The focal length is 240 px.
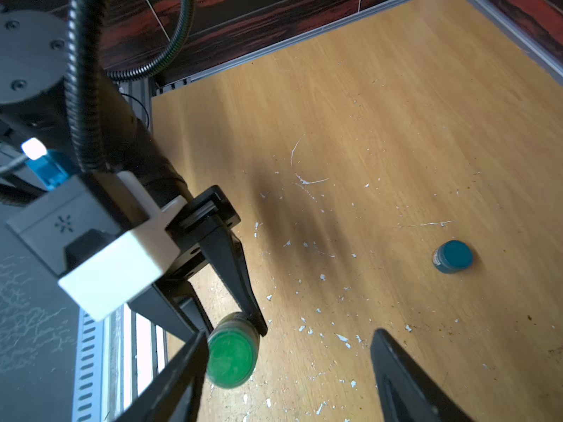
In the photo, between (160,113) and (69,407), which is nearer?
(69,407)

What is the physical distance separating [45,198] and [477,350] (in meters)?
0.393

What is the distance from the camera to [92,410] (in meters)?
0.319

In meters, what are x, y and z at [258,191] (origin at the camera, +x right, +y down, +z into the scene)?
(-0.038, -0.031, 0.400)

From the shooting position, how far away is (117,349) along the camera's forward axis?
34.2cm

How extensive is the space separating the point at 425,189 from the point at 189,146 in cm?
41.9

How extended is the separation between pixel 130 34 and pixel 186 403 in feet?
2.146

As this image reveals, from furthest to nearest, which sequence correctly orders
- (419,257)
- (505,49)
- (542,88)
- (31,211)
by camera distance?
(505,49) > (542,88) > (419,257) > (31,211)

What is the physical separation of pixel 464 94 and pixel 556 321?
1.102ft

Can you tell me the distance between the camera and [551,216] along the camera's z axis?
310mm

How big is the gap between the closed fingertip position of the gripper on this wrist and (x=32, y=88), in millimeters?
164

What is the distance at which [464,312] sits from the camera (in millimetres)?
287

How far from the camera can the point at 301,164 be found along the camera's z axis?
0.406 meters

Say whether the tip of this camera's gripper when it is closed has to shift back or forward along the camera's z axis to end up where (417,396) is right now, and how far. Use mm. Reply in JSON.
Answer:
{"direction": "back", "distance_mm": 32}

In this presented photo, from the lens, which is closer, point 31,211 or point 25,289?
point 31,211

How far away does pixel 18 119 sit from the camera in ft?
0.396

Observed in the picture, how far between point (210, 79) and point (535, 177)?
60.0 centimetres

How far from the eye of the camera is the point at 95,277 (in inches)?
3.39

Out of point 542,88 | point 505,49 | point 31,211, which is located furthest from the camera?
point 505,49

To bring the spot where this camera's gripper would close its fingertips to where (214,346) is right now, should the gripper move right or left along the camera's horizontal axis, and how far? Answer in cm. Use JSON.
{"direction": "left", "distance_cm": 4.0}

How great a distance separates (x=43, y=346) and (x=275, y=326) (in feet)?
1.172

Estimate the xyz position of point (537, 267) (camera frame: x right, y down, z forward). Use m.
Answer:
(0.319, 0.066, 0.292)

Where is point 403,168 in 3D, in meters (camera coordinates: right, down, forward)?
(0.193, -0.062, 0.372)

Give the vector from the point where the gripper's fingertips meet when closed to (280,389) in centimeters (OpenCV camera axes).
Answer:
(-0.2, 15.4, 19.6)

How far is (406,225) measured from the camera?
0.338 m

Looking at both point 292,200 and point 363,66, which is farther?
point 363,66

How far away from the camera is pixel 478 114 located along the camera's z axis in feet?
1.264
